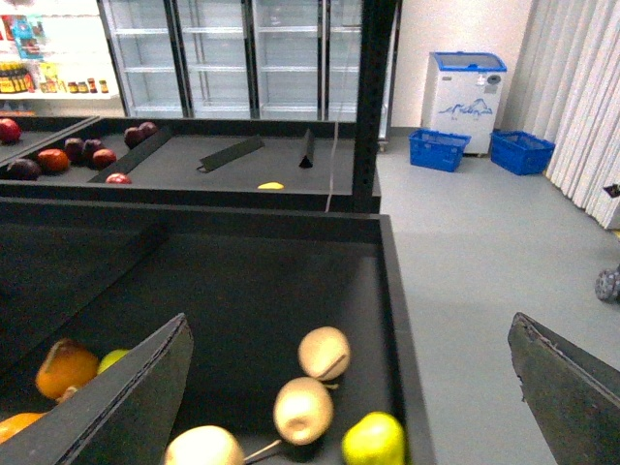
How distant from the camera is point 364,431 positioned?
17.58 inches

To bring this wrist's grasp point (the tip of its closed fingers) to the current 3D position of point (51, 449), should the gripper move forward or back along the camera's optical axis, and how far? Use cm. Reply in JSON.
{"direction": "back", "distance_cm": 4.1}

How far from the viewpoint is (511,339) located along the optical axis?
100 millimetres

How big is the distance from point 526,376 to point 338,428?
1.522ft

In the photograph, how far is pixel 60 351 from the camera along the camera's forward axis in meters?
0.54

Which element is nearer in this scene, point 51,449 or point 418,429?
point 51,449

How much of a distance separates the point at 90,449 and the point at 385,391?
54.4cm

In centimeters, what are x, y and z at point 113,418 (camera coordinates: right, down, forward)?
(-3.5, 3.2, 6.8)

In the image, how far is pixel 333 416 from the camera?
523 millimetres

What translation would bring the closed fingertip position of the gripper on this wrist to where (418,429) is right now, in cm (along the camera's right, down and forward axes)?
(11.7, 20.1, 34.4)

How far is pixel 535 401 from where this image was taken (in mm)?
89

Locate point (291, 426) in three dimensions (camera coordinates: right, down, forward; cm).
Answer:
(-2.4, 23.0, 46.5)

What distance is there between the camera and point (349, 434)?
0.46 metres

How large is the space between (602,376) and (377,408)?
0.50 meters

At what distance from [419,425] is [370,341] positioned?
0.693 feet

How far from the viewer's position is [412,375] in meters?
0.52

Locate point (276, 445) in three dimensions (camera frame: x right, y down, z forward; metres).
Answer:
(-0.043, 0.261, 0.481)

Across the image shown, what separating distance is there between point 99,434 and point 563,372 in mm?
90

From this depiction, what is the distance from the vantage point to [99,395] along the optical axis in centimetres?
7.0

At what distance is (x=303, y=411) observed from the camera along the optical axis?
47.1 centimetres
